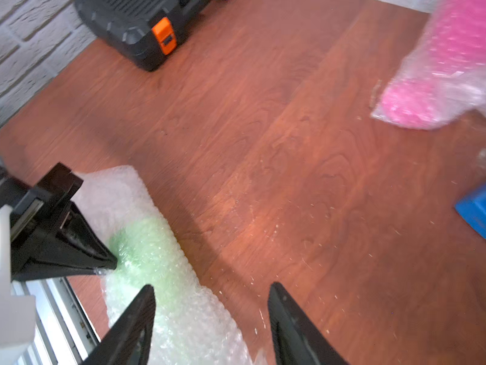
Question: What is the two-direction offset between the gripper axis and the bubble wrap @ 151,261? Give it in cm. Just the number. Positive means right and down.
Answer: -8, 11

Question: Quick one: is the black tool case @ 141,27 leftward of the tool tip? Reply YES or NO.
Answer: YES

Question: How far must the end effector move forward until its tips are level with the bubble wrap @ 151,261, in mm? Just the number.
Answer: 118

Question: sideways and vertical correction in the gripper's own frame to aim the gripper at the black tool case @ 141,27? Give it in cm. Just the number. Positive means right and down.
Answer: -14, -15

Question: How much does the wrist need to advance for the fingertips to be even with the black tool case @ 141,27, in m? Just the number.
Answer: 0.39

